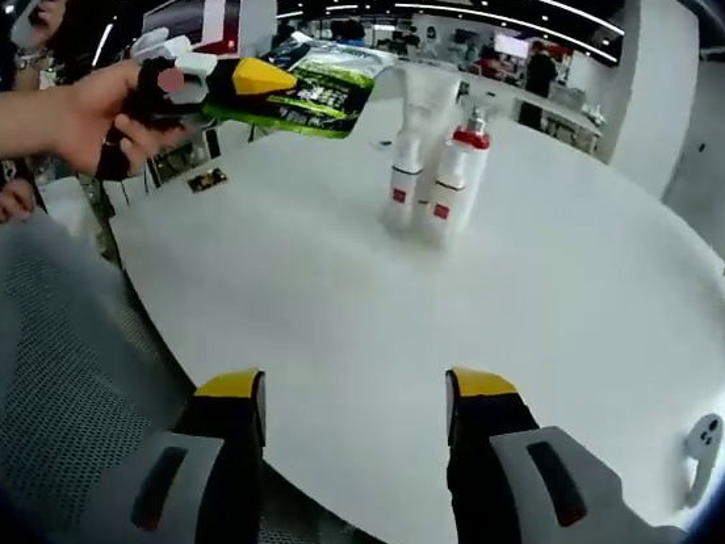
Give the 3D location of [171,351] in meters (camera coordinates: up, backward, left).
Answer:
(-0.074, -0.197, 0.168)

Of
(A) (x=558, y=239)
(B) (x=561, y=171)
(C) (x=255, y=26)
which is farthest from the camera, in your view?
(C) (x=255, y=26)

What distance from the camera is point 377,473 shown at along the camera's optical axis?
0.149 meters

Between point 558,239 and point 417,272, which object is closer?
point 417,272

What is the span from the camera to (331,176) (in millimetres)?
408

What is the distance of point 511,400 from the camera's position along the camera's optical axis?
81 mm

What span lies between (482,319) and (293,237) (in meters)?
0.218

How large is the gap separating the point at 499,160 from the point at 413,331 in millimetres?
470

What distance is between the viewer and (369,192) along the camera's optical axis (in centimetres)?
37.8

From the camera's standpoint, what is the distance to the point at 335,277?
26.8 centimetres

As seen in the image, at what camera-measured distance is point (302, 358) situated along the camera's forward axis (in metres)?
0.208

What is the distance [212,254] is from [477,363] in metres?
0.292

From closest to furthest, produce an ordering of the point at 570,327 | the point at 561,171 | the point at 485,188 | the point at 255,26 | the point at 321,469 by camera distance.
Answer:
the point at 321,469, the point at 570,327, the point at 485,188, the point at 561,171, the point at 255,26

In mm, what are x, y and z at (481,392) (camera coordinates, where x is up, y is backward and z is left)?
(-45, -89, -43)

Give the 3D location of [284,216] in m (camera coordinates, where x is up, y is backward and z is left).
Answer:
(0.069, -0.334, 0.098)

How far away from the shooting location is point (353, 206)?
351 millimetres

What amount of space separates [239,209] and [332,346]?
0.237m

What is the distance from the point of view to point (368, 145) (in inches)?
19.96

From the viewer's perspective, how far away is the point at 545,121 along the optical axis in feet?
8.841

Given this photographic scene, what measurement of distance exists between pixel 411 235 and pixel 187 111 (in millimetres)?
263

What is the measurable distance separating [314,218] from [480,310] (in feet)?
0.709

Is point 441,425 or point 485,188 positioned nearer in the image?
point 441,425
